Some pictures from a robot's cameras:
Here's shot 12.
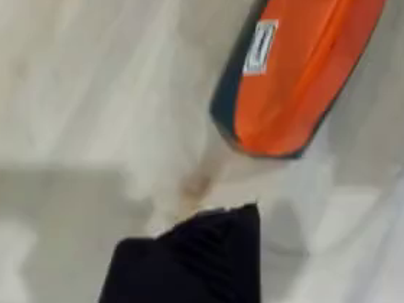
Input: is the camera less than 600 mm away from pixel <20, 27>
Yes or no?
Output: Yes
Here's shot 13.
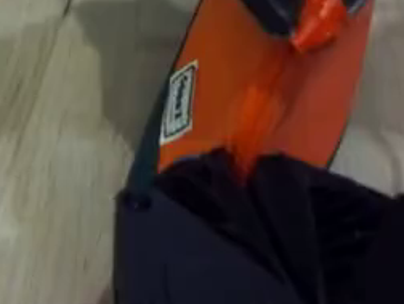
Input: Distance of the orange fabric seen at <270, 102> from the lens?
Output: Roughly 202 mm
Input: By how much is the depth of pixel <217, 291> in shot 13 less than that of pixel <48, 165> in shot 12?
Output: 214 mm
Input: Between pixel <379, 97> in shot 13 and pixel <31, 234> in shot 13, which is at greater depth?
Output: Pixel <379, 97> in shot 13
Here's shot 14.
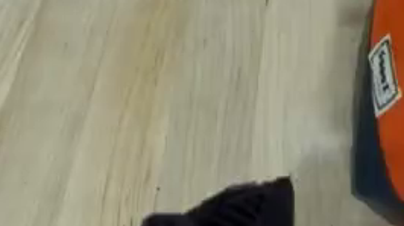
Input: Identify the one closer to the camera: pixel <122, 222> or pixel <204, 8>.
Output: Pixel <122, 222>
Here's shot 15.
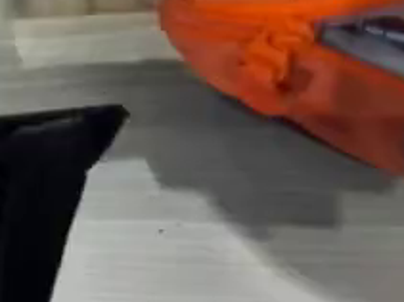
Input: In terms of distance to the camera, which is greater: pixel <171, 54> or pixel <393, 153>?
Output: Pixel <171, 54>
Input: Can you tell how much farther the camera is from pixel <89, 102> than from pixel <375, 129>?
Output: Roughly 110 mm
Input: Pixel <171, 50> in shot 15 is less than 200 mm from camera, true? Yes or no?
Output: No
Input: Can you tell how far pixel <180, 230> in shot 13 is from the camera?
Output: Roughly 151 mm
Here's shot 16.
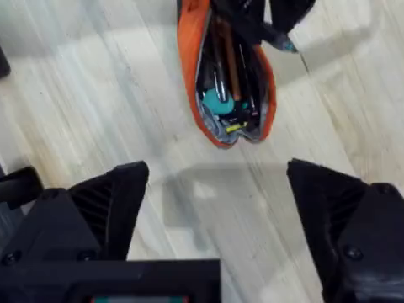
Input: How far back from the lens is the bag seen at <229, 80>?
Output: Roughly 402 mm
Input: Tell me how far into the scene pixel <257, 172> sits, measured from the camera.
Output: Roughly 434 mm
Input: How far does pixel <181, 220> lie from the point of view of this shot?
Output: Roughly 439 mm
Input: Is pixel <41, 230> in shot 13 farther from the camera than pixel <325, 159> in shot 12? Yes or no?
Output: No
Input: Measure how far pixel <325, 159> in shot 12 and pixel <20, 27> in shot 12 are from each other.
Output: Roughly 232 mm
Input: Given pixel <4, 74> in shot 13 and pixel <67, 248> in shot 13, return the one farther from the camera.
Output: Pixel <4, 74> in shot 13
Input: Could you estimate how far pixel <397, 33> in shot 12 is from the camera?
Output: Roughly 439 mm
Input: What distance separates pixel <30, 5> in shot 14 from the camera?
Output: Roughly 365 mm
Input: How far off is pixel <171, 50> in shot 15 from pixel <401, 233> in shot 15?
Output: Roughly 121 mm
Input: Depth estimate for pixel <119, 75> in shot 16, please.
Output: Roughly 436 mm
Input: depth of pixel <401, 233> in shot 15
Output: Roughly 283 mm
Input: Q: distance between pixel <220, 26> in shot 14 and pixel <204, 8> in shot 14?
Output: Roughly 18 mm
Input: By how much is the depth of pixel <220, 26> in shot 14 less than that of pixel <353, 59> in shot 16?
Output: 85 mm
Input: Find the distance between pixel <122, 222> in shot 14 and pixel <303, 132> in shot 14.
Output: Roughly 104 mm
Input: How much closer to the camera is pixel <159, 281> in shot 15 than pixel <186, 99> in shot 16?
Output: 114 mm
